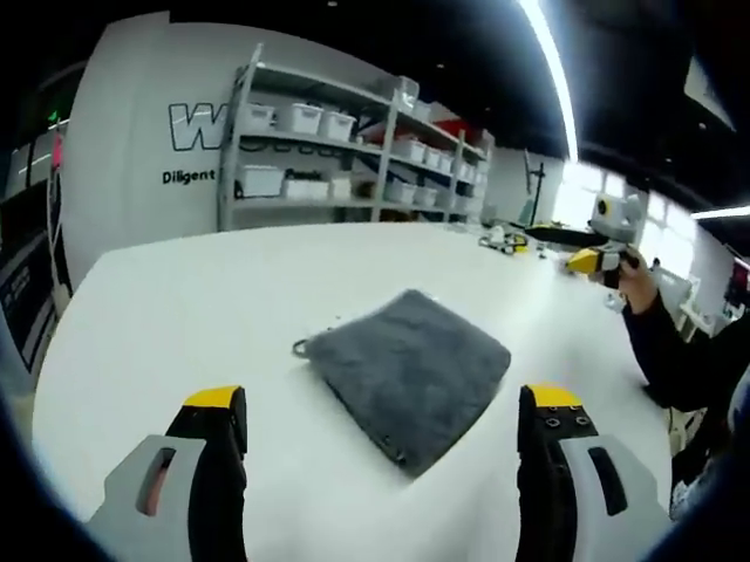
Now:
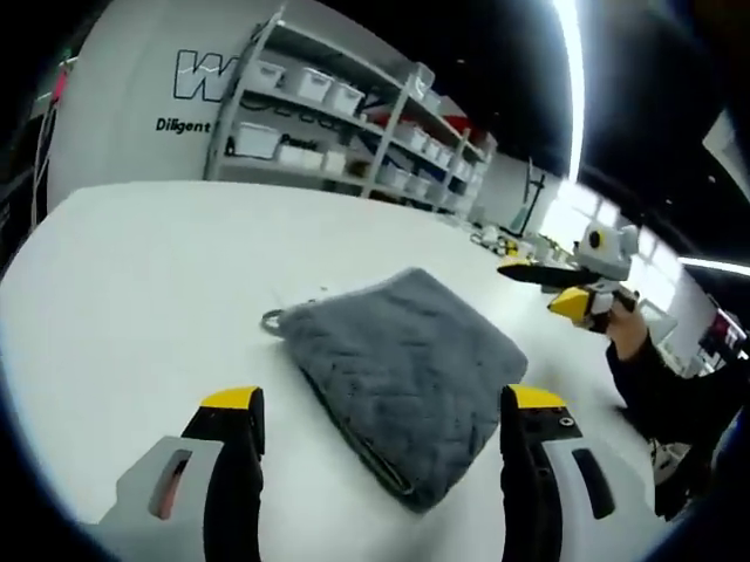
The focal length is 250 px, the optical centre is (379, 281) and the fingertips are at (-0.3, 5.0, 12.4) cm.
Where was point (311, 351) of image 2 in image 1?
[329, 367]
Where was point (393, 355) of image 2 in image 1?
[390, 362]
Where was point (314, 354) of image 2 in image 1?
[331, 369]
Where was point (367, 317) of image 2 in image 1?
[370, 337]
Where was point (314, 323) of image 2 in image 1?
[329, 346]
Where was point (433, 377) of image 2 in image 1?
[421, 374]
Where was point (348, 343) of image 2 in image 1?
[356, 358]
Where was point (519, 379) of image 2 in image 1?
[502, 369]
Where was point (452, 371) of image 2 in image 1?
[438, 367]
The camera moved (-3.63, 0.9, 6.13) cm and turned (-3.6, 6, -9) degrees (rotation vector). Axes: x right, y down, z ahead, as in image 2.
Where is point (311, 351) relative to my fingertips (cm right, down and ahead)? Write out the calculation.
Same point in image 1: (329, 367)
Lens distortion: small
Corrected for the turn = (329, 367) rotated by (3.6, -6, 9) degrees = (290, 341)
Disparity in x = 290 - 311 = -21 px
Pixels from centre = 290 - 379 = -89 px
Depth = (focal length * move right - pixels from centre * move ahead) / disparity = (250 * (-3.63) - (-89) * 6.13) / (-21) = (-907.5 - (-545.57)) / (-21) = -361.93 / (-21) = 17.2 cm
Right of the camera ~ -5.0 cm
Down from the camera ~ 5.2 cm
From the fingertips = (right, down, depth) - fingertips = (-5.0, 5.2, 17.2) - (-0.3, 5.0, 12.4) = (-4.7, 0.2, 4.8) cm
Would closing now pinch that exact spot? no
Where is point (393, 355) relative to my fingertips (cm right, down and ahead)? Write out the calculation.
Same point in image 1: (390, 362)
Lens distortion: small
Corrected for the turn = (390, 362) rotated by (3.6, -6, 9) degrees = (353, 344)
Disparity in x = 353 - 393 = -40 px
Pixels from centre = 353 - 379 = -26 px
Depth = (focal length * move right - pixels from centre * move ahead) / disparity = (250 * (-3.63) - (-26) * 6.13) / (-40) = (-907.5 - (-159.38)) / (-40) = -748.12 / (-40) = 18.7 cm
Right of the camera ~ 1.1 cm
Down from the camera ~ 5.8 cm
From the fingertips = (right, down, depth) - fingertips = (1.1, 5.8, 18.7) - (-0.3, 5.0, 12.4) = (1.4, 0.8, 6.3) cm
Would closing now pinch that exact spot? no
